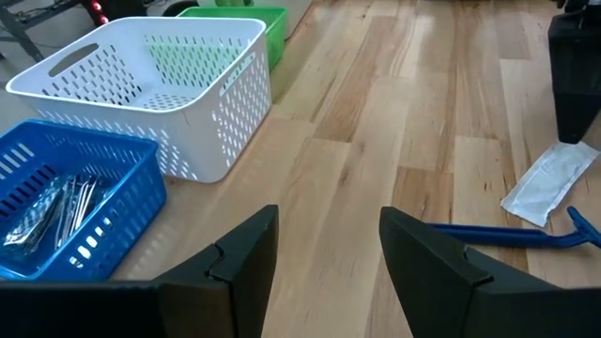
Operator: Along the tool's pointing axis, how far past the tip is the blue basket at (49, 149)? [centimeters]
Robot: 17.3
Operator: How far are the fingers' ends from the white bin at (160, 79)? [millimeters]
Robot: 352
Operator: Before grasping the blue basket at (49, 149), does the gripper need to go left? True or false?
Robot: true
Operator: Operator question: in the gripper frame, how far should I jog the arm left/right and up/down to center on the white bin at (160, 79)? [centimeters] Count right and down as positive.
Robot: (-18.8, -3.5)
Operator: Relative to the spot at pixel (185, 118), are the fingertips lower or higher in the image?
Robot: lower
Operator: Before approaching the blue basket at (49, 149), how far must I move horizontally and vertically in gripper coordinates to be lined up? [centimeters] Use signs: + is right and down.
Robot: (-24.7, 2.1)
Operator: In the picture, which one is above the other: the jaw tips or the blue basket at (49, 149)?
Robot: the blue basket at (49, 149)
